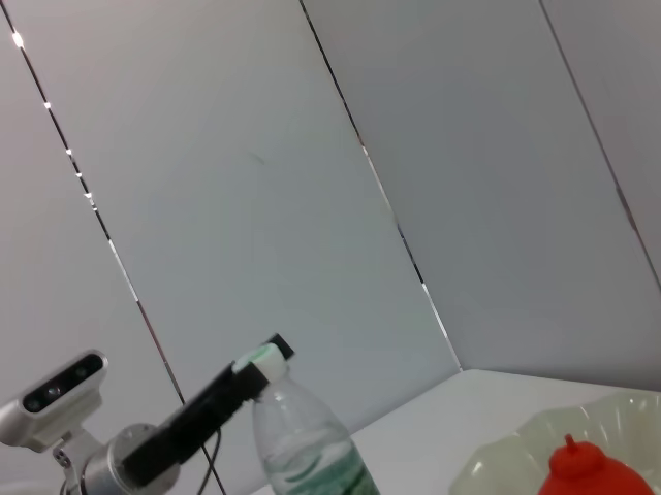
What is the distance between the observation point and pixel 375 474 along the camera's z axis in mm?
743

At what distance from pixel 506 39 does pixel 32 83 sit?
1.936 feet

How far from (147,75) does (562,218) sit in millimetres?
574

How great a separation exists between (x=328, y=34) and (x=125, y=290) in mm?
473

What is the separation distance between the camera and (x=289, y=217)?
0.913m

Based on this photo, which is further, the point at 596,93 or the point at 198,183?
the point at 198,183

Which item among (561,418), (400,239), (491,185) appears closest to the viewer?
(561,418)

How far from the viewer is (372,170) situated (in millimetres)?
967

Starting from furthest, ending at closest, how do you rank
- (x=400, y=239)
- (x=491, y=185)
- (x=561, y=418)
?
(x=400, y=239)
(x=491, y=185)
(x=561, y=418)

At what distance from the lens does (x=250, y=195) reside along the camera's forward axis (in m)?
0.896

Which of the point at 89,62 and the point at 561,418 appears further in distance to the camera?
the point at 89,62

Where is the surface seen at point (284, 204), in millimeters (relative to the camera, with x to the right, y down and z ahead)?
(-77, -65, 912)

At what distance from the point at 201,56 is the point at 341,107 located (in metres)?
0.217

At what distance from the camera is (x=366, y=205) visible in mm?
958

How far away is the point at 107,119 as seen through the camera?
840 millimetres

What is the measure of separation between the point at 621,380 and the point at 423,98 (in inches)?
16.25

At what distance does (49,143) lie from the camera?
0.812 metres

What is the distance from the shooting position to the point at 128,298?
2.713ft

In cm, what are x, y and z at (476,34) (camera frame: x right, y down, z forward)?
(15.4, -23.8, 69.7)

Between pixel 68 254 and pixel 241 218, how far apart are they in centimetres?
22.8

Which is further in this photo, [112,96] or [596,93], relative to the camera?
[112,96]

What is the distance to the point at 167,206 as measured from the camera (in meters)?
0.855

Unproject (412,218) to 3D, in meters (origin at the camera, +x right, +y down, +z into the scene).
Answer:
(0.112, -0.046, 0.932)
